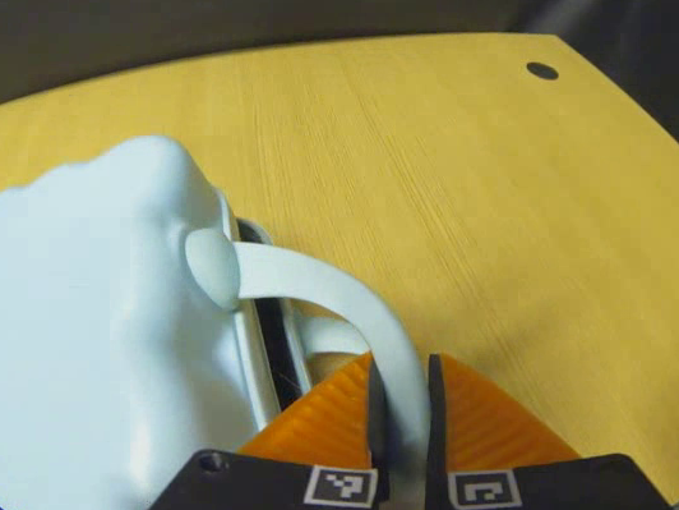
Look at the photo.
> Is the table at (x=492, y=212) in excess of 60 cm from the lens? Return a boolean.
False
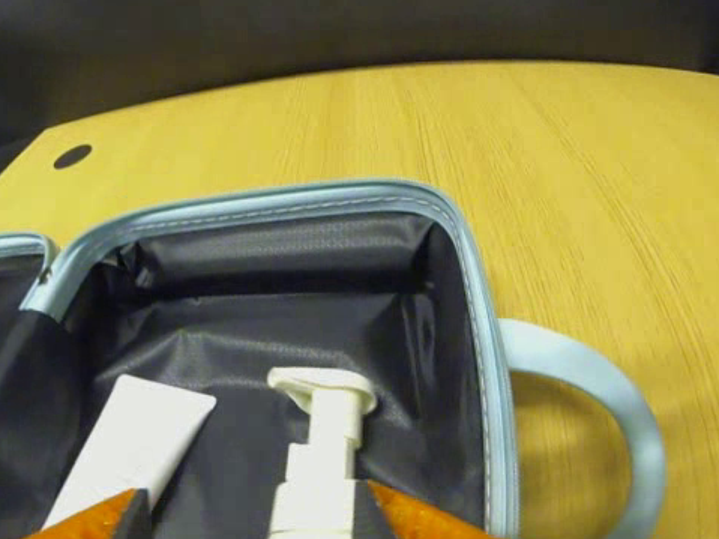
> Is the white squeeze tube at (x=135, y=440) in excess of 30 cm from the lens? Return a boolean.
False
